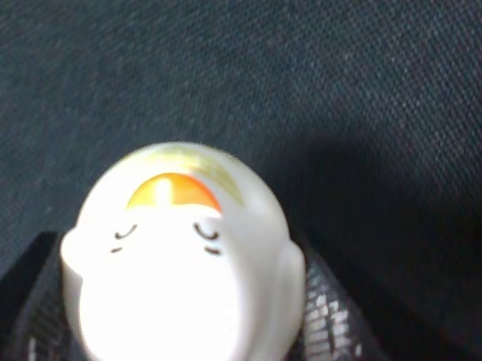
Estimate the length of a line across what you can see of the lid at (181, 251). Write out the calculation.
True size ≈ 4.1 cm
Opposite edges: (61, 251), (300, 251)
Size in the image = 300 - 61 = 239 px
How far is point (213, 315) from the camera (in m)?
0.089
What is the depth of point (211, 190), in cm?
10.1
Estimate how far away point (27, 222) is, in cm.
20.7
